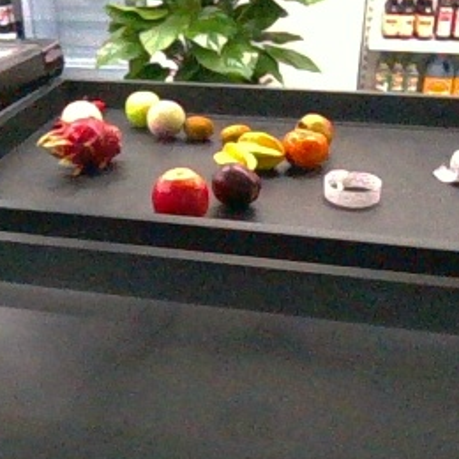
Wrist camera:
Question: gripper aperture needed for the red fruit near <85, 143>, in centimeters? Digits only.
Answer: 11.2

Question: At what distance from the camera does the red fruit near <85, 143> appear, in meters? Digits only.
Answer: 1.308

